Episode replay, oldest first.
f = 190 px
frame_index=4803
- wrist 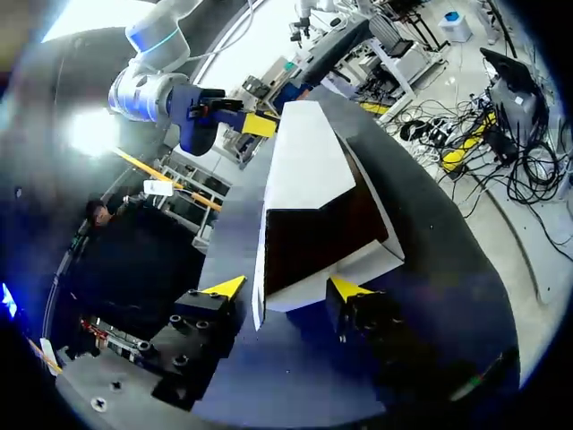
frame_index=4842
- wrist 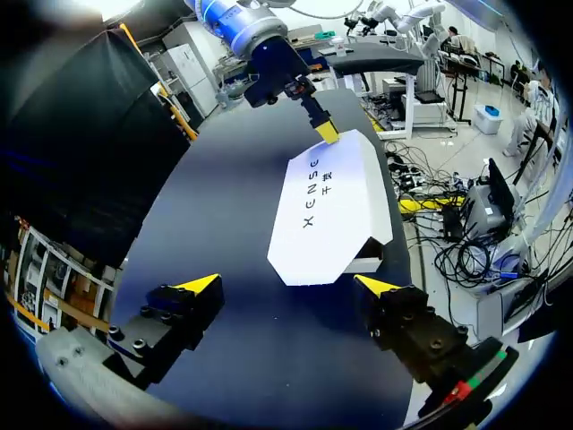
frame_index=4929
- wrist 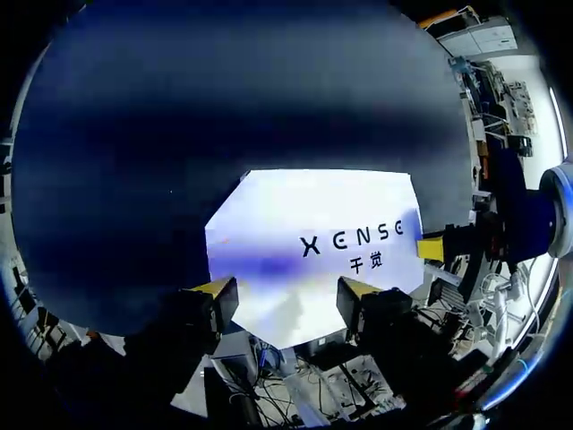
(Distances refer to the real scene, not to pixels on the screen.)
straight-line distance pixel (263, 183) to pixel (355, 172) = 9.1 cm
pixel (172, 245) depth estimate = 16.4 cm
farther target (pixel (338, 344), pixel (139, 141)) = Pixel (338, 344)
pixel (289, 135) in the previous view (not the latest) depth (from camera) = 47.3 cm
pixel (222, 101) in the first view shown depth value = 23.8 cm
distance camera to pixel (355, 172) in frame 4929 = 17.4 cm
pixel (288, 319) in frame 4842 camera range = 22.2 cm
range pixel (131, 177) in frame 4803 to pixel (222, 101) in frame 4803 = 481.5 cm
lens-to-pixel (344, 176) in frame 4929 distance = 16.8 cm
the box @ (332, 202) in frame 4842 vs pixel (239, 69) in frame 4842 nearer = The box @ (332, 202) in frame 4842
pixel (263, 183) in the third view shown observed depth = 14.5 cm
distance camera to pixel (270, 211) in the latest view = 14.5 cm
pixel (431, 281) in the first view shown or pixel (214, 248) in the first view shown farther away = Pixel (214, 248) in the first view shown
